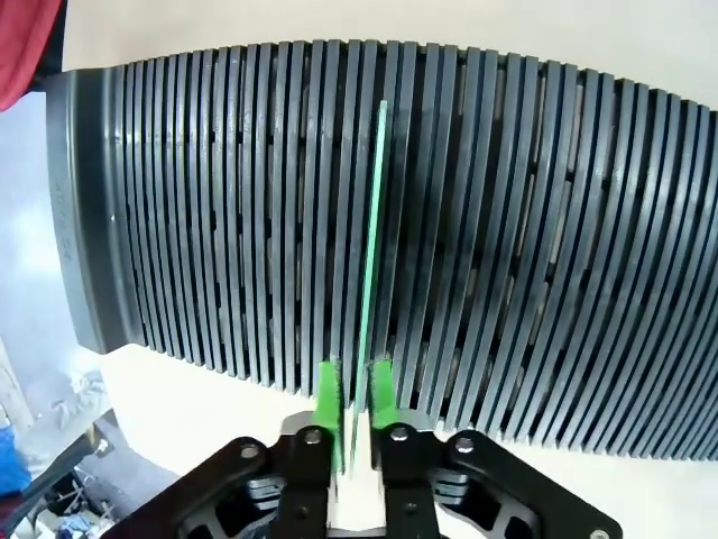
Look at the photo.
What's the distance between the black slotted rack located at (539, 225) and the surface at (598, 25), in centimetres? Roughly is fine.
10
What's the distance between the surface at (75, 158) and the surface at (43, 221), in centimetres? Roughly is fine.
211
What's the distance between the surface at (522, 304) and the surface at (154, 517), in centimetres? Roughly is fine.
16
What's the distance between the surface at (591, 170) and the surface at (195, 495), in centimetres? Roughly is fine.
17
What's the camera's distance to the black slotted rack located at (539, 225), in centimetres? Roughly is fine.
16
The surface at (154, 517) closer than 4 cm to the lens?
No
